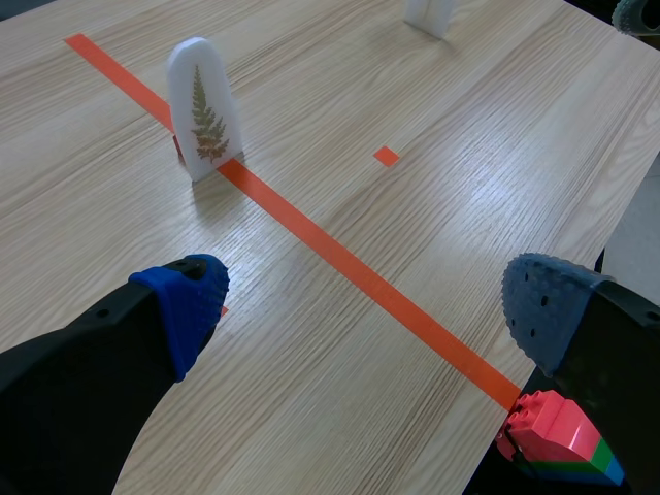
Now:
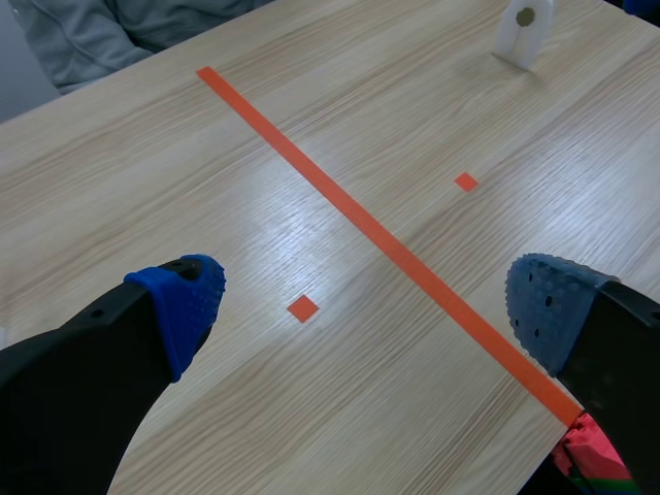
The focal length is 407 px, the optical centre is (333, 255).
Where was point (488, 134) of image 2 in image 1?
[406, 105]
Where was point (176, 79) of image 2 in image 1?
[38, 49]
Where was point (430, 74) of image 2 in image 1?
[341, 43]
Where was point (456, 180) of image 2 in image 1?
[375, 155]
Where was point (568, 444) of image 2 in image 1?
[511, 430]
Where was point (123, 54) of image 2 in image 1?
out of view
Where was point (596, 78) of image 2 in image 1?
[508, 47]
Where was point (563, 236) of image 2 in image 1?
[489, 208]
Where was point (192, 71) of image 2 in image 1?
[59, 40]
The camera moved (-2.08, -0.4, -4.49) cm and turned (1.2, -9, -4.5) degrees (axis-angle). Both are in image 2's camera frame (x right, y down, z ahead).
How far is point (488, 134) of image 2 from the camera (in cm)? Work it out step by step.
Match in image 1: (406, 105)
Lens distortion: small
With the camera's turn undone = (406, 105) rotated by (-1.2, 9, 4.5) degrees = (485, 117)
Disparity in y = 117 - 134 = -17 px
Pixels from centre = 117 - 255 = -138 px
Depth = (focal length * move down - pixels from centre * move ahead) / disparity = (407 * (-0.4) - (-138) * (-4.49)) / (-17) = (-162.8 - 619.62) / (-17) = -782.42 / (-17) = 46.0 cm
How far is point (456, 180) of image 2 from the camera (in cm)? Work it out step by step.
Match in image 1: (375, 155)
Lens distortion: small
With the camera's turn undone = (375, 155) rotated by (-1.2, 9, 4.5) degrees = (448, 167)
Disparity in y = 167 - 180 = -13 px
Pixels from centre = 167 - 255 = -88 px
Depth = (focal length * move down - pixels from centre * move ahead) / disparity = (407 * (-0.4) - (-88) * (-4.49)) / (-13) = (-162.8 - 395.12) / (-13) = -557.92 / (-13) = 42.9 cm
